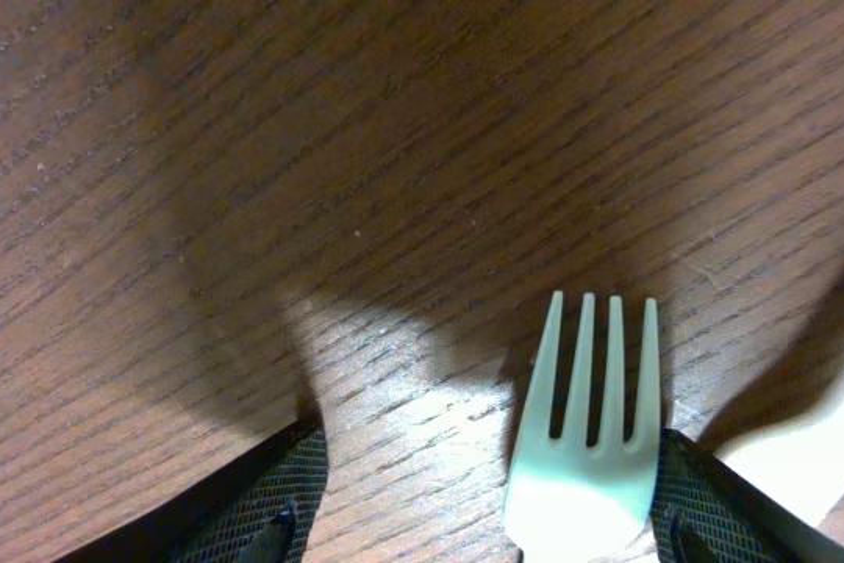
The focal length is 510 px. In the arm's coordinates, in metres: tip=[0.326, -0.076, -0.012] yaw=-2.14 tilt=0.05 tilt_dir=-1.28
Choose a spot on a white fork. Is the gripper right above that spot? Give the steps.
White fork: pixel (579, 493)
Where the gripper would land: (481, 457)
Gap right in the picture ~ 0.016 m
Gap up in the picture ~ 0.002 m
Picture right, in the arm's axes = (cos(yaw), sin(yaw)) = (cos(-2.14), sin(-2.14)) = (-0.539, -0.842)
Picture up, in the arm's axes = (-sin(yaw), cos(yaw)) = (0.842, -0.539)
Move = gap right * picture right + gap up * picture up = 0.016 * (-0.539, -0.842) + 0.002 * (0.842, -0.539) = (-0.007, -0.015) m
New position = tip + move = (0.326, -0.076) + (-0.007, -0.015) = (0.319, -0.091) m
Length of the move = sqrt((-0.007)**2 + (-0.015)**2) = 0.017 m
Lined up (within 0.02 m)? 0.017 < 0.02, so yes
